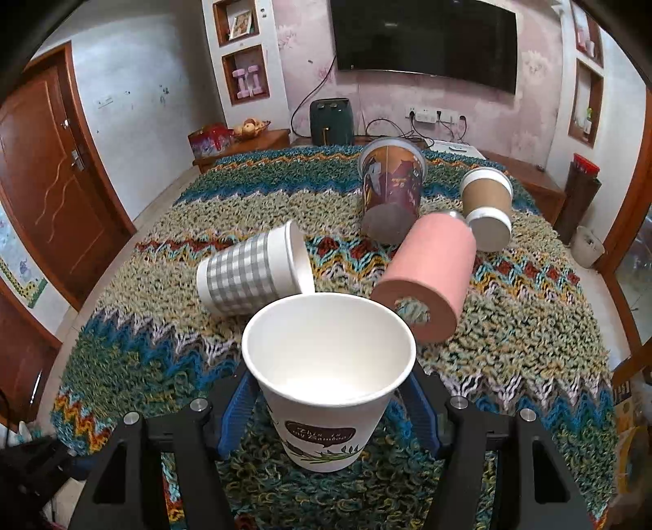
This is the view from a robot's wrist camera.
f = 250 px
Need depth of point (326, 414) from the camera.

~7.7 cm

Compute the depth of point (219, 112) in camera coordinates.

~234.2 cm

I want to know how far point (362, 486) is from the camera.

~12.3 cm

Depth reading at point (539, 359)?

~15.5 cm

Distance of point (426, 484) from the lens?

~11.7 cm

What depth would a depth sensor at the camera report for point (363, 477)?

~12.8 cm

Compute the depth of point (453, 112) in camera coordinates.

~112.4 cm

